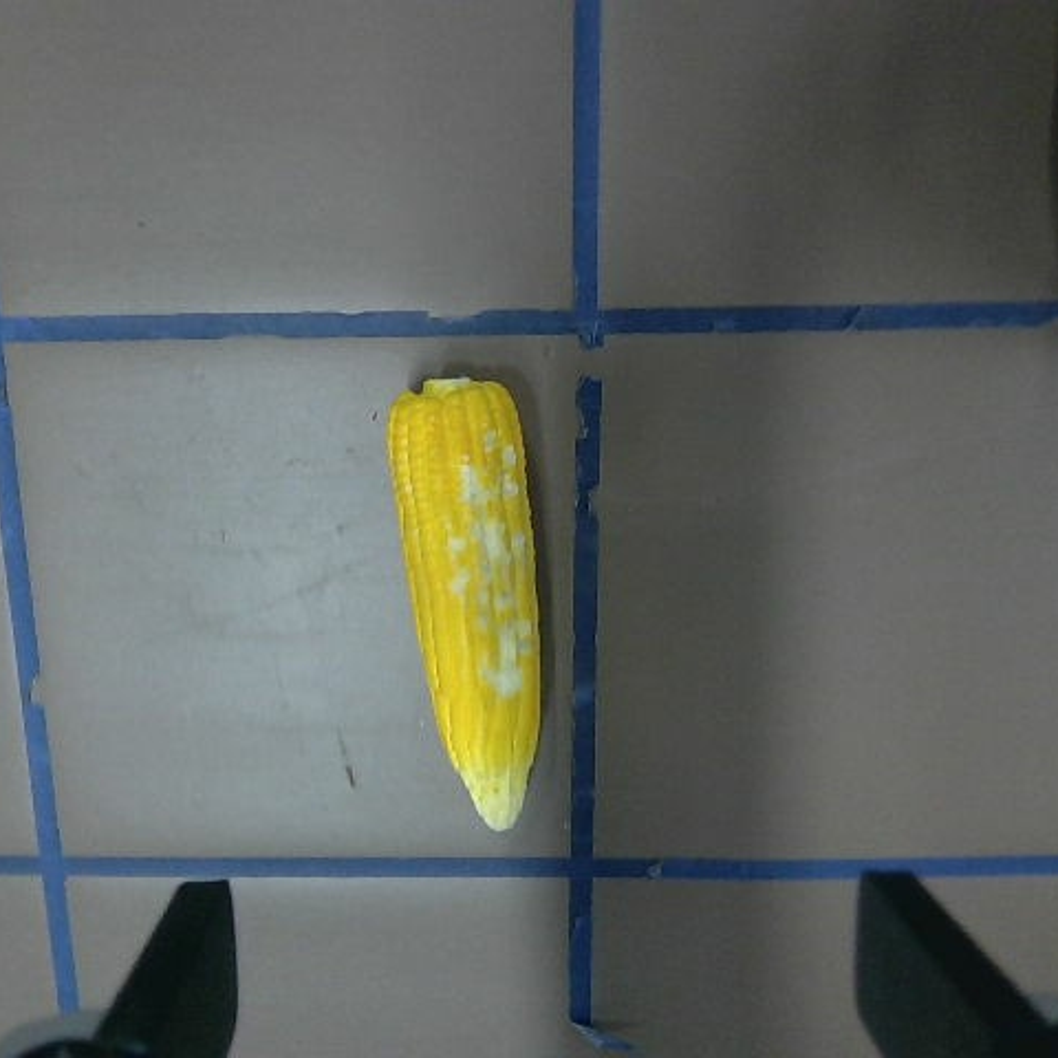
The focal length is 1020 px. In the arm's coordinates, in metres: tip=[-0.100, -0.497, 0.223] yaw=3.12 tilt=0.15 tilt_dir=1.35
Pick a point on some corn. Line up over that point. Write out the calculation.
Corn: at (455, 430)
Spot straight below the gripper: (509, 532)
Error right in the picture ≈ -0.020 m
Error up in the picture ≈ 0.039 m
Picture right, in the arm's axes = (cos(yaw), sin(yaw)) = (cos(3.12), sin(3.12)) = (-1.000, 0.022)
Picture up, in the arm's axes = (-sin(yaw), cos(yaw)) = (-0.022, -1.000)
Move = error right × picture right + error up × picture up = -0.020 × (-1.000, 0.022) + 0.039 × (-0.022, -1.000) = (0.019, -0.039) m
Goal = tip + move = (-0.100, -0.497) + (0.019, -0.039) = (-0.081, -0.536) m
Distance to move = √(0.019² + (-0.039)²) = 0.043 m
Lined up before the move (within 0.02 m)? 0.043 ≥ 0.02, so no
